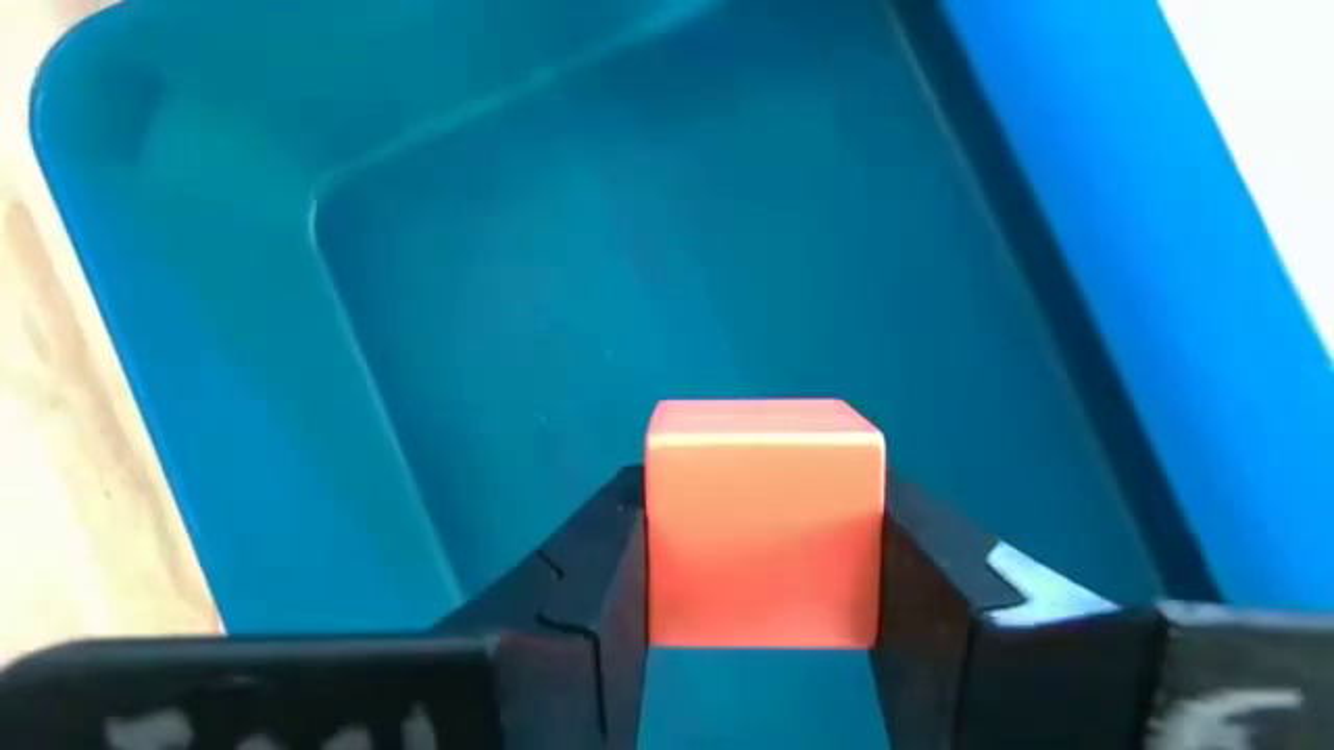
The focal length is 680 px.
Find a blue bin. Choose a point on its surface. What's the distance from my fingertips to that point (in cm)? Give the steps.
Where the fingertips would meet: pixel (746, 492), depth ~ 10.9 cm
Blue bin: pixel (461, 221), depth ~ 18.3 cm
Ahead = object depth - fingertip depth = 18.3 - 10.9 = 7.4 cm
Right of the fingertips ~ -7.0 cm
Down from the fingertips ~ -6.1 cm
Total distance = sqrt(ahead**2 + right**2 + down**2) = sqrt(7.4**2 + (-7.0)**2 + (-6.1)**2) = 11.9 cm
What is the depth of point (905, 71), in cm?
17.8
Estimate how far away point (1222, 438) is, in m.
0.14
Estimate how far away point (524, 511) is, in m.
0.18
